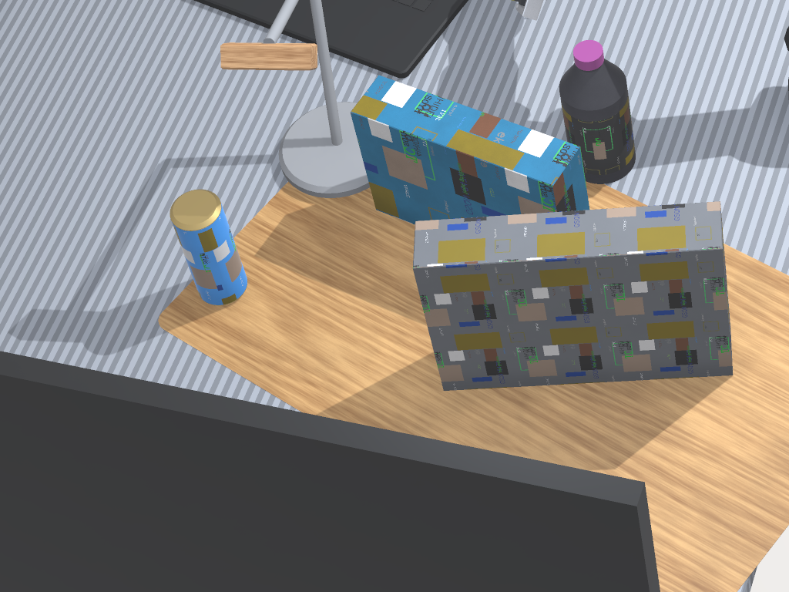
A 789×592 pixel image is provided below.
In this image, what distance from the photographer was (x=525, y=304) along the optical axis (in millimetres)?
2217

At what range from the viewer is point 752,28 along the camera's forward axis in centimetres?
256.4

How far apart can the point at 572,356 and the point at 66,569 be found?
0.558 meters

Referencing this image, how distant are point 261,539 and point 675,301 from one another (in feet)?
1.813

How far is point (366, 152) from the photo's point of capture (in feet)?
7.917

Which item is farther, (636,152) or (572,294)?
(636,152)

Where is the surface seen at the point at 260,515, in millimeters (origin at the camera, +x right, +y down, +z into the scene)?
(-103, 168, 1800)

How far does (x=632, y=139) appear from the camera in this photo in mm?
2452

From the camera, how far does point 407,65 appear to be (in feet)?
8.522

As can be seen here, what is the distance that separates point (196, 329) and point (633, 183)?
18.92 inches

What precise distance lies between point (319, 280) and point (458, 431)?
0.249 m

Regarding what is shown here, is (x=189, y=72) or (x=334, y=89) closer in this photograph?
(x=334, y=89)

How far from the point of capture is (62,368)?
5.743 feet

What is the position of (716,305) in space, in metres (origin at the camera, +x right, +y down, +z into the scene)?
(0.302, 0.009, 2.205)

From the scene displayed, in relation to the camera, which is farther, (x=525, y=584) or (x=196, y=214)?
(x=196, y=214)

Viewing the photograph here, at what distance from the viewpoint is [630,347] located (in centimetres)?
226.5

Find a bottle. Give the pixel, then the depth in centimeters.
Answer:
(598, 114), 237.9 centimeters

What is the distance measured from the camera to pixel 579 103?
7.796 feet
